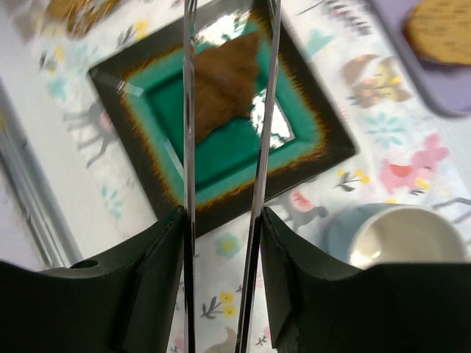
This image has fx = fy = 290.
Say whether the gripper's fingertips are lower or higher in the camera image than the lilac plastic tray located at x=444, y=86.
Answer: Lower.
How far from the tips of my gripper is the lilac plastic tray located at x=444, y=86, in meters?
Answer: Around 0.290 m.
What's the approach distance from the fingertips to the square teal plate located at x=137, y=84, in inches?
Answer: Around 7.4 in.
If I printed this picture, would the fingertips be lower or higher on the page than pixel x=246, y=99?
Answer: Lower.
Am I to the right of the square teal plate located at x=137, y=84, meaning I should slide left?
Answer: Yes.
